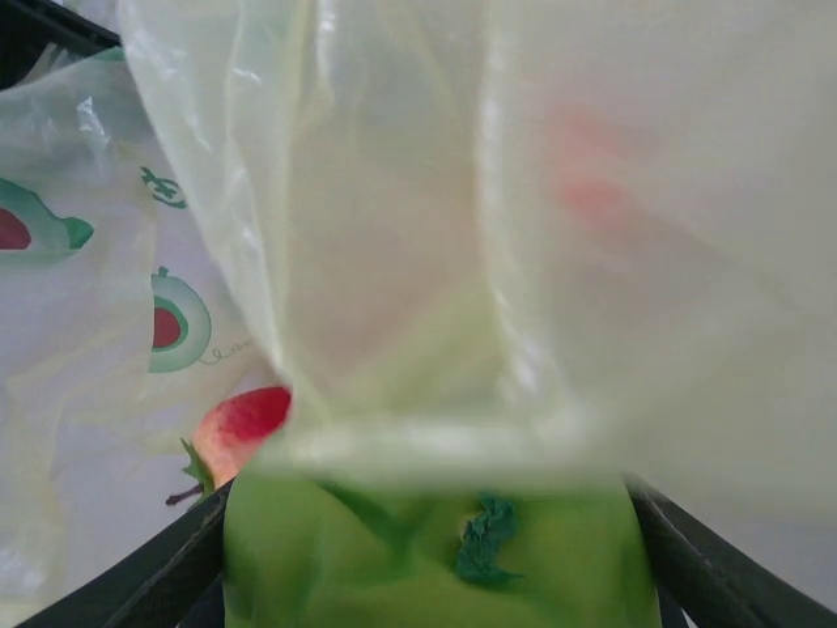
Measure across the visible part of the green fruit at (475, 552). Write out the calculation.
Actual size ≈ 6.0 cm
Endpoints: (226, 552), (645, 552)
Size in the image = 645 - 226 = 419 px
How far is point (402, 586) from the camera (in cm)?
6.1
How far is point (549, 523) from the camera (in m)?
0.066
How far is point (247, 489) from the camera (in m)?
0.069
